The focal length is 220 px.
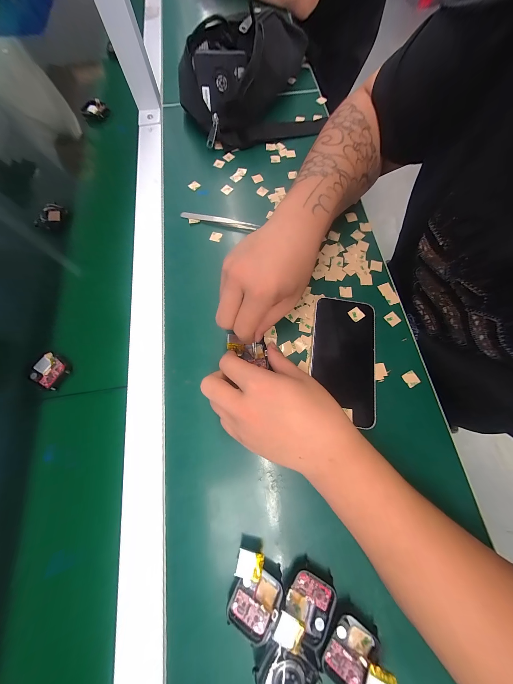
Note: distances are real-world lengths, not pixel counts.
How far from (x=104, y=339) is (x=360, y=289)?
39.31 inches

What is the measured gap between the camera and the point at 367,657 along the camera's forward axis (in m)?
0.171

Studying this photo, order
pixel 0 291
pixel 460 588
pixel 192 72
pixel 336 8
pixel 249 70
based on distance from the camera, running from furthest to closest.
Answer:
pixel 0 291
pixel 336 8
pixel 192 72
pixel 249 70
pixel 460 588

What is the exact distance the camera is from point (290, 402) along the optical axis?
172 mm

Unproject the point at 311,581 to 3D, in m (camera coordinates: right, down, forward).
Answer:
(0.048, 0.204, 0.187)

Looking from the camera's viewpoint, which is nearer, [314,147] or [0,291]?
[314,147]

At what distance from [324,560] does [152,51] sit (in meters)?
1.071

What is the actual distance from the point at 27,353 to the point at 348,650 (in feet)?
4.094

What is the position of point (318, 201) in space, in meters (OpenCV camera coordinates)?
(0.061, -0.138, 0.214)

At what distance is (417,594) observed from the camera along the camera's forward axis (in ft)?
0.479

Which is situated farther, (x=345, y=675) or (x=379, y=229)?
(x=379, y=229)

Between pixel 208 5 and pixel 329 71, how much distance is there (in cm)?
38.5

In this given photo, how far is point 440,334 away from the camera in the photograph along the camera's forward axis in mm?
253

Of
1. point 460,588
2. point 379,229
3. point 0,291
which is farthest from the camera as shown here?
point 379,229

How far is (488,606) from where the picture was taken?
0.436 ft

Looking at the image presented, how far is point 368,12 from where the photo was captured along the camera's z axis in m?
0.651

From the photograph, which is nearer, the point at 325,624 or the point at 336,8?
the point at 325,624

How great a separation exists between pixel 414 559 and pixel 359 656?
0.107 metres

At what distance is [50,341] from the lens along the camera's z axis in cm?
93.7

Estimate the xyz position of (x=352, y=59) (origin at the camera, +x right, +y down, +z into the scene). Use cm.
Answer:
(32.6, -95.1, 73.2)

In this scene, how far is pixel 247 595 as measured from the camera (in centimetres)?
18.4

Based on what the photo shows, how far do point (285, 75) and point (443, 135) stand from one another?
0.361 metres

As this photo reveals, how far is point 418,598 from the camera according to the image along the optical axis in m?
0.146
